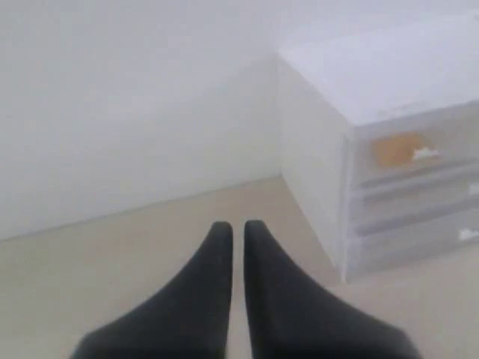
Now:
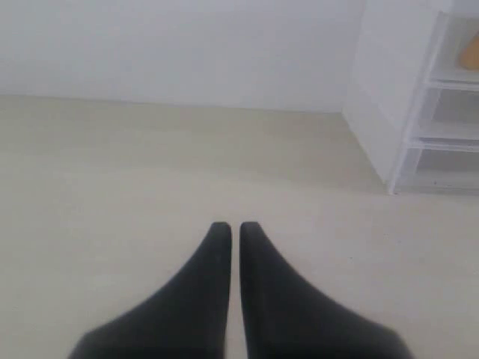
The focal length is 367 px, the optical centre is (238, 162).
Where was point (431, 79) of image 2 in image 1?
[352, 189]
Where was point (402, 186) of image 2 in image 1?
[351, 272]
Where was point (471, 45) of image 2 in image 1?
[379, 155]
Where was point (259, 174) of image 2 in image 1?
hidden
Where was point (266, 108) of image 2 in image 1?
[210, 192]
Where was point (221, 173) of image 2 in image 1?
hidden
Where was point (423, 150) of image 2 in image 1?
[362, 243]
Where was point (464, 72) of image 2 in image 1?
[379, 175]
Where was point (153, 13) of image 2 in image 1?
[70, 142]
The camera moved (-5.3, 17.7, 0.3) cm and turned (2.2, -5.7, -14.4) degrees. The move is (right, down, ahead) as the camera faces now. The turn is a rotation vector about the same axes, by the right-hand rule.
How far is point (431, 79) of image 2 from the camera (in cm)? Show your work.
Match in image 1: (352, 189)
Lens distortion: small
With the camera's turn undone = (352, 189) rotated by (-2.2, 5.7, 14.4) degrees = (381, 238)
Shift in y = 238 - 79 = 159 px
Pixels from centre = 238 - 162 = 76 px
Depth = (focal length × move down - pixels from centre × move ahead) / shift = (367 × 17.7 - 76 × 0.3) / 159 = (6495.9 - 22.8) / 159 = 6473.1 / 159 = 40.7 cm
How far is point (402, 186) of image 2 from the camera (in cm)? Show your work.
Match in image 1: (351, 272)
Lens distortion: small
With the camera's turn undone = (351, 272) rotated by (-2.2, 5.7, 14.4) degrees = (359, 322)
Shift in y = 322 - 186 = 136 px
Pixels from centre = 322 - 162 = 160 px
Depth = (focal length × move down - pixels from centre × move ahead) / shift = (367 × 17.7 - 160 × 0.3) / 136 = (6495.9 - 48) / 136 = 6447.9 / 136 = 47.4 cm
